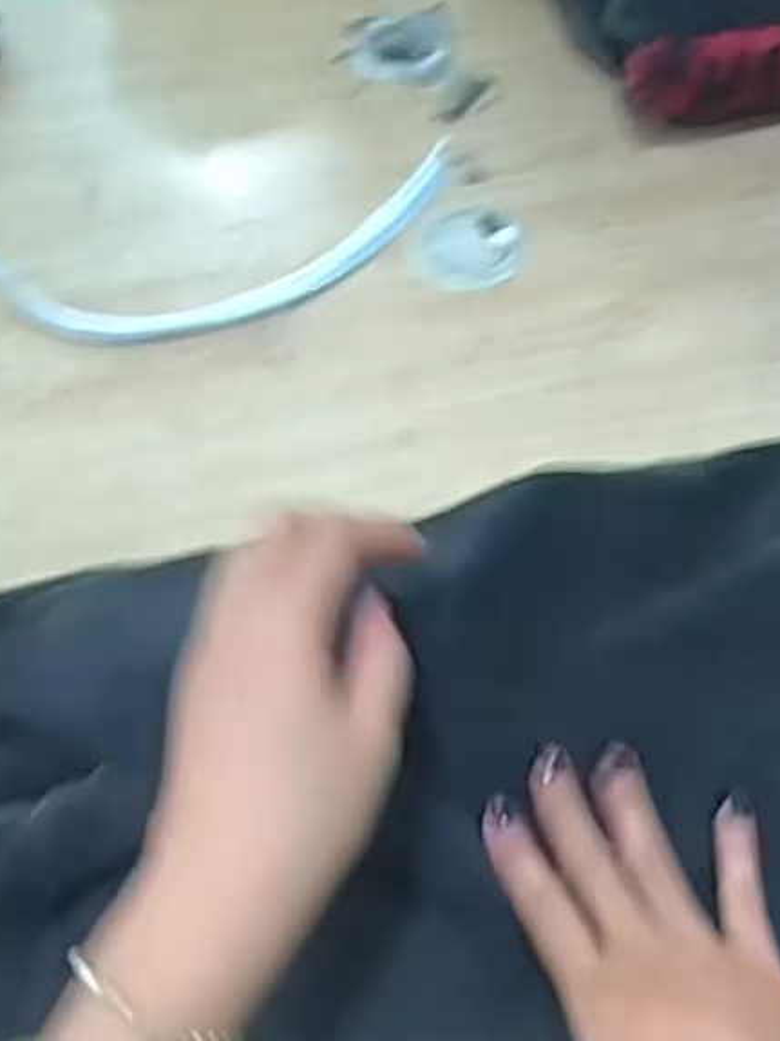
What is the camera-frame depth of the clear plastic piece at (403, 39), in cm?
70.3
